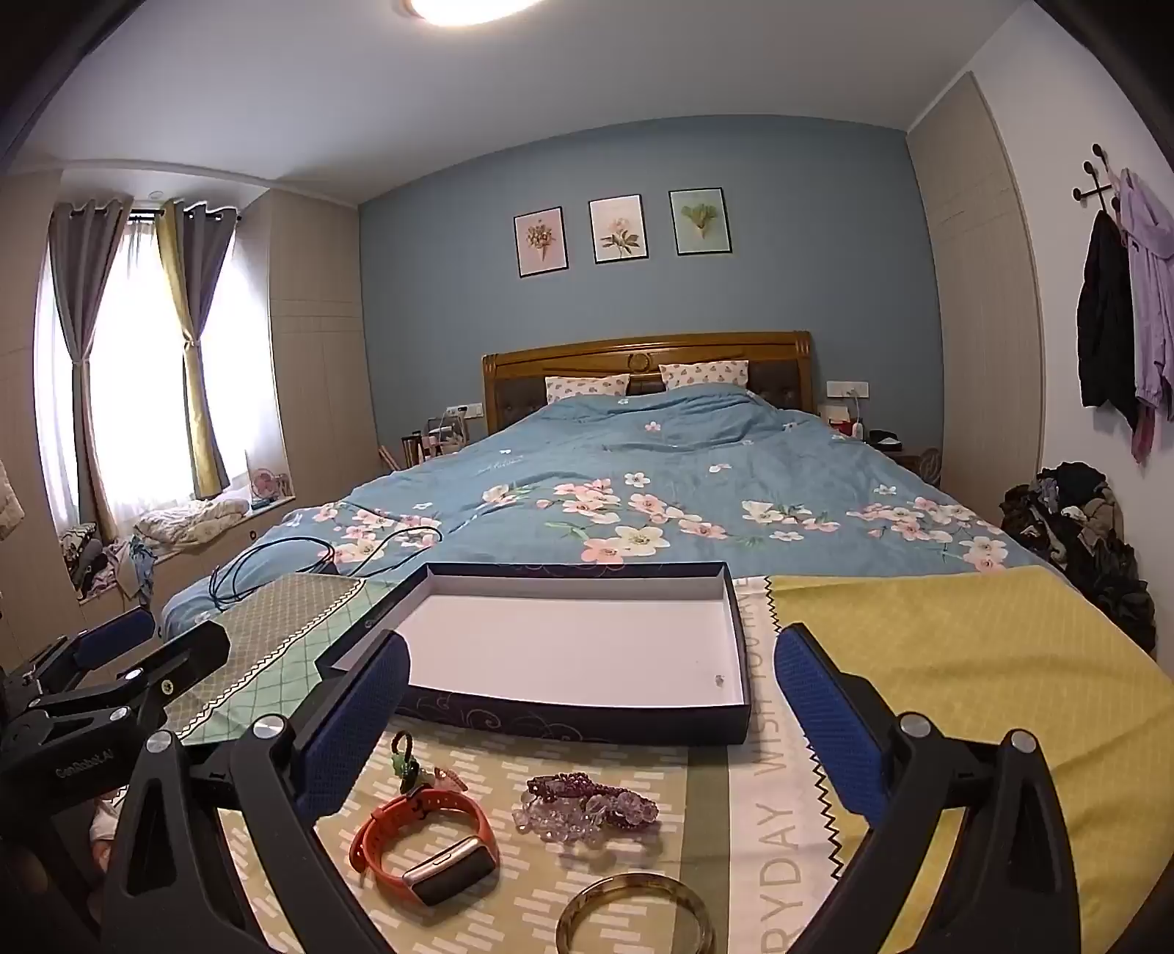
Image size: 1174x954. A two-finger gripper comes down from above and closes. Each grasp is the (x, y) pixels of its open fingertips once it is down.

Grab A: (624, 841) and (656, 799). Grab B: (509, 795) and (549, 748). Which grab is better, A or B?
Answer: A

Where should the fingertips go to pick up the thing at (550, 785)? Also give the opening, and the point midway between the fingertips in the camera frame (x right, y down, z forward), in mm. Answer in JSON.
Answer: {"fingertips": [[512, 794], [674, 806]], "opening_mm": 83, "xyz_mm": [1, 147, 190]}

